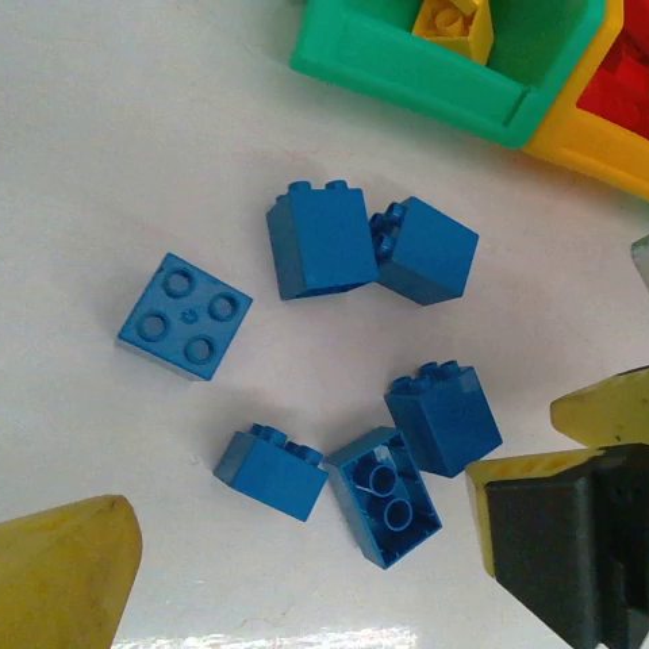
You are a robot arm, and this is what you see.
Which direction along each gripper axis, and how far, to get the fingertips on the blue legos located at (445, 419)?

right: 0.019 meters, down: 0.061 meters, forward: 0.115 meters

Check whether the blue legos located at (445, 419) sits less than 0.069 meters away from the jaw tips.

no

